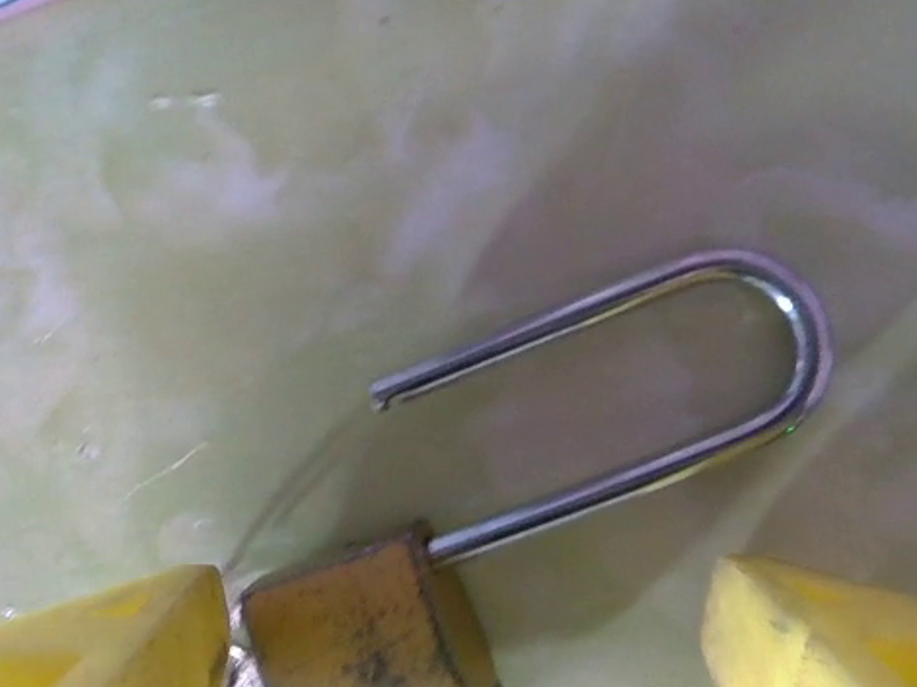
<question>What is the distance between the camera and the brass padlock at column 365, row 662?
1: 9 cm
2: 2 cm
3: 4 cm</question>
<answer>1: 9 cm</answer>
